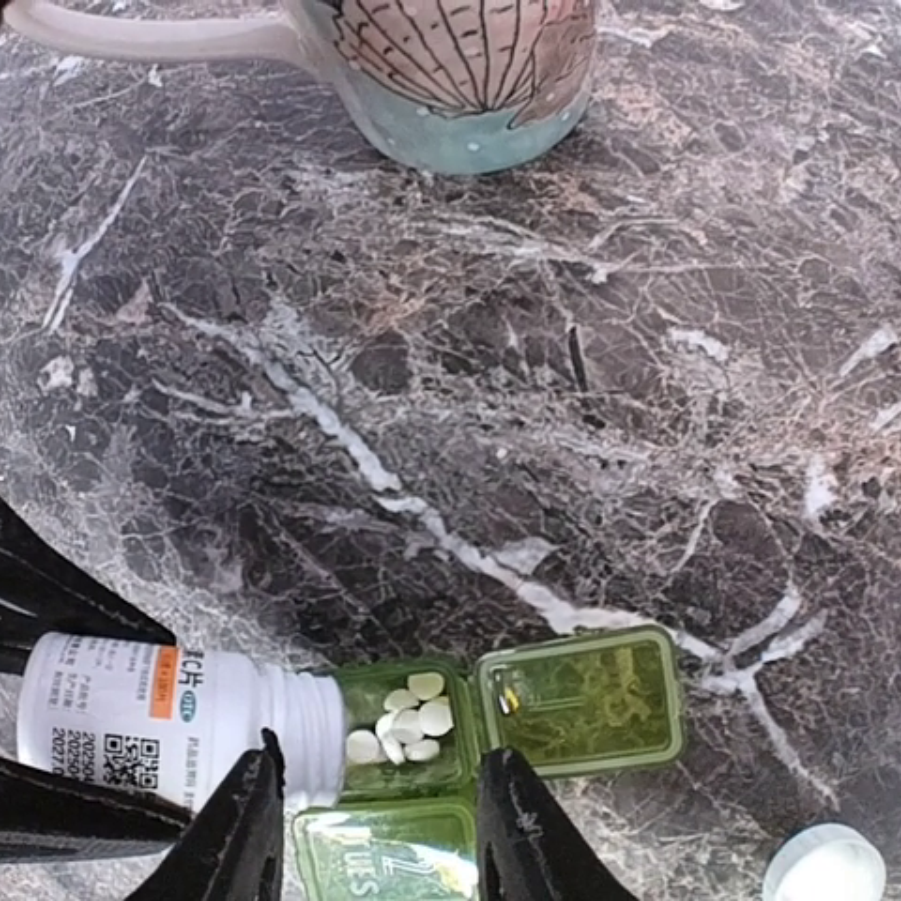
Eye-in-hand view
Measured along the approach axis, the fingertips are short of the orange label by 0.6 inches.
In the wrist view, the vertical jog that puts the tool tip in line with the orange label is 0.4 inches up.
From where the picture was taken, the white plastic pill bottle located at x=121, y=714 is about 3.6 inches away.
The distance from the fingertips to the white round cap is 4.4 inches.
